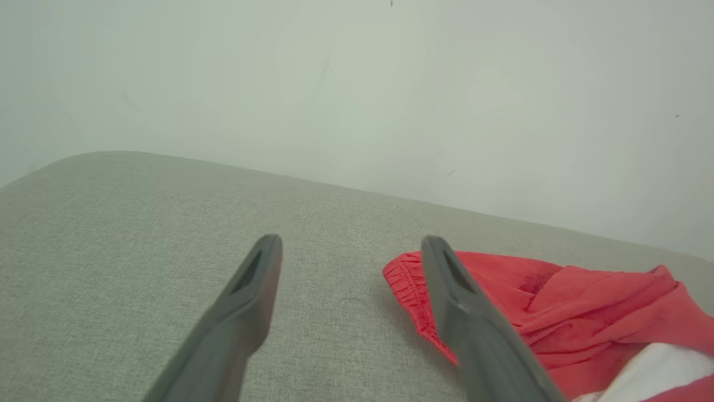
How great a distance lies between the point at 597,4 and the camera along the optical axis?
0.580 meters

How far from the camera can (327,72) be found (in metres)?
0.595

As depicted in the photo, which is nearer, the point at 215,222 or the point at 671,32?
the point at 215,222

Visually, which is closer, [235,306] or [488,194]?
[235,306]

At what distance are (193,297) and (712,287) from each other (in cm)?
64.5

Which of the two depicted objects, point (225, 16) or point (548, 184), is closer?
point (225, 16)

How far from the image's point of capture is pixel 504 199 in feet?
2.317

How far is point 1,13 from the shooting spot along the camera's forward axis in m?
0.523

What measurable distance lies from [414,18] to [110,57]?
497 millimetres

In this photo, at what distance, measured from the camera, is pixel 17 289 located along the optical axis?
213 mm

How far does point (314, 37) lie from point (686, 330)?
571 mm

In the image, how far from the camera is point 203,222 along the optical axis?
1.053 ft

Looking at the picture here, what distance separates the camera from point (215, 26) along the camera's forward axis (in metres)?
0.557

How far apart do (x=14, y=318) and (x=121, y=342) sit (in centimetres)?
7.2

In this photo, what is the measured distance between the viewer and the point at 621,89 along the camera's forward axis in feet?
2.081

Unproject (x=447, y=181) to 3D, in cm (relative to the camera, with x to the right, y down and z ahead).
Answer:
(17.4, -3.7, 68.4)

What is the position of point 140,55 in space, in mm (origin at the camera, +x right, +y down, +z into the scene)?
(-353, -238, 565)

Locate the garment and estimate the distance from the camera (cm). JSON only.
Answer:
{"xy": [604, 337], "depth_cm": 23.3}
